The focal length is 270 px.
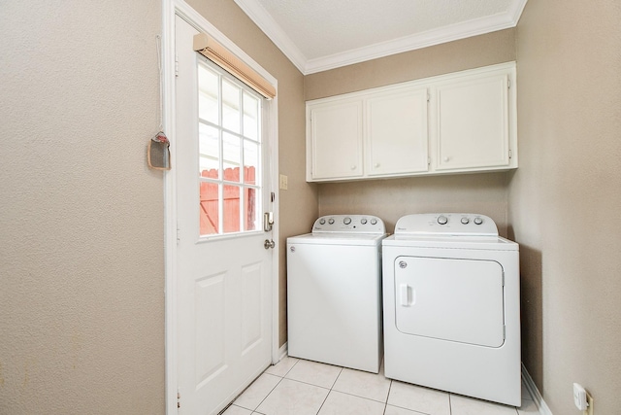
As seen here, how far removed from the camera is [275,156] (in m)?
1.99

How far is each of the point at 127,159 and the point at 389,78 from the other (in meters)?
2.01

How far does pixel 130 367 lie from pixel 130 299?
264 mm

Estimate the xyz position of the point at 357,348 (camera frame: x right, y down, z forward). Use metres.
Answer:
(0.33, 0.99, 1.89)

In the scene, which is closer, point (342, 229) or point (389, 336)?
point (389, 336)

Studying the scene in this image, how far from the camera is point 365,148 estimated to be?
230 cm

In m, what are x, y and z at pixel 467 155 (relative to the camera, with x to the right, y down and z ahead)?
(1.16, -0.39, 2.00)

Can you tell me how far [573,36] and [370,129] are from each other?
130cm

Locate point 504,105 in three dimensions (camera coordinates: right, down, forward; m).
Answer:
(1.36, -0.72, 1.90)

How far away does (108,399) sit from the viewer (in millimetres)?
972

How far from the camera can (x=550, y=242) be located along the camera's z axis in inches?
54.3

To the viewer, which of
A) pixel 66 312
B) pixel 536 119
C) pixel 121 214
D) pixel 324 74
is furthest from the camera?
pixel 324 74

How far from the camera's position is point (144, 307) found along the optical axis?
110cm

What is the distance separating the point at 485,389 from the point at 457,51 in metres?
2.30

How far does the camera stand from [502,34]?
1948 millimetres

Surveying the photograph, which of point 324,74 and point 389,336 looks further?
point 324,74

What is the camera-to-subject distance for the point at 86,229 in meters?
0.92

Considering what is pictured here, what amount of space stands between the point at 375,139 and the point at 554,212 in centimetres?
129

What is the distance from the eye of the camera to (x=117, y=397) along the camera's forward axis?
1.00 meters

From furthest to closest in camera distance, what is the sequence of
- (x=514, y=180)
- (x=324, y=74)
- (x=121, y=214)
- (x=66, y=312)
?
(x=324, y=74)
(x=514, y=180)
(x=121, y=214)
(x=66, y=312)

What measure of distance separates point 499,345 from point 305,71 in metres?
2.54

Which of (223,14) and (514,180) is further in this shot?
(514,180)

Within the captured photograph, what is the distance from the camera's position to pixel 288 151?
220cm
